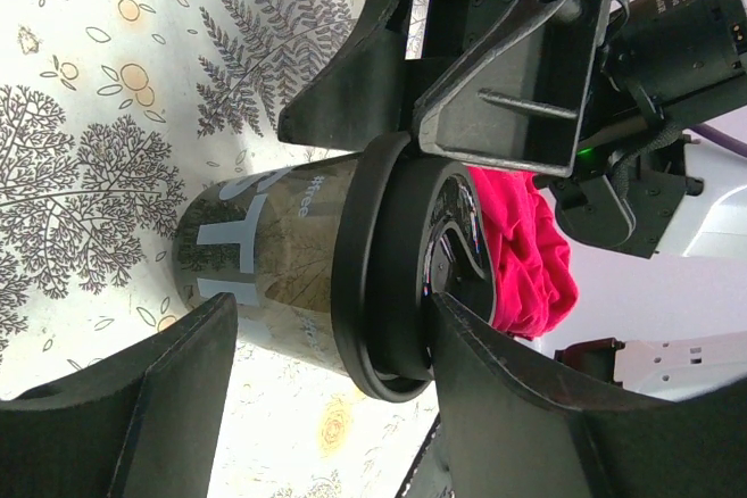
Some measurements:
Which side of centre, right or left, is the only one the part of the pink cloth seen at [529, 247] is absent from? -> Left
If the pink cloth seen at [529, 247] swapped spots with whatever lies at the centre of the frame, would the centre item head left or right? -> Right
